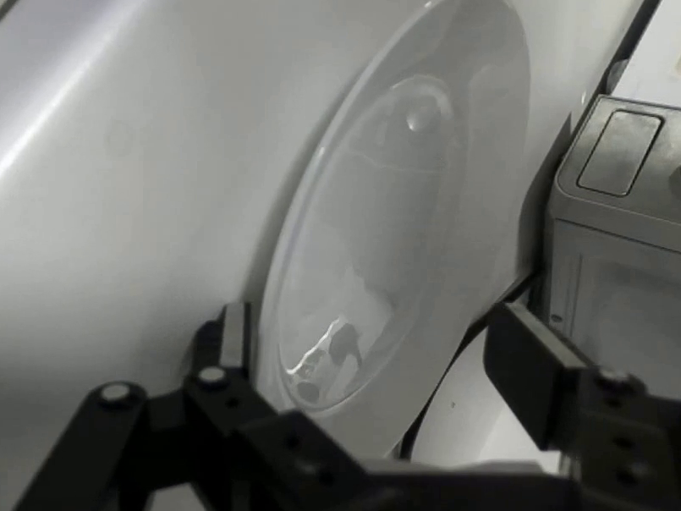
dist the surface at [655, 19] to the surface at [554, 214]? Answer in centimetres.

17.8 cm

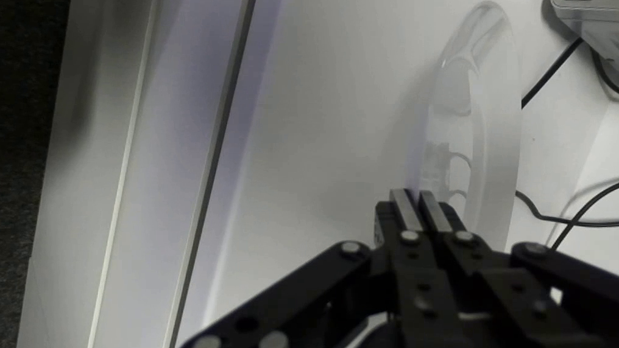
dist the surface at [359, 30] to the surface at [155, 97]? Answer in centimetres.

23.5 cm

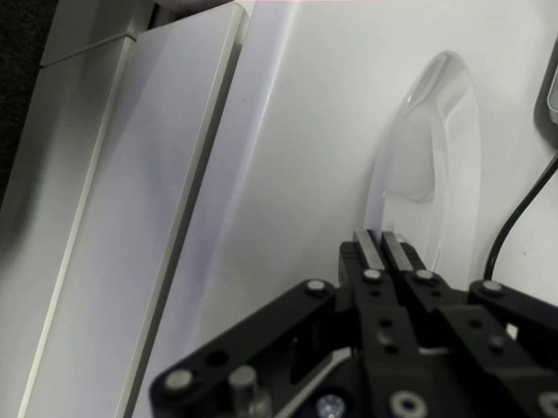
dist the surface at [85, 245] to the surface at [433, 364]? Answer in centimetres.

33.1 cm

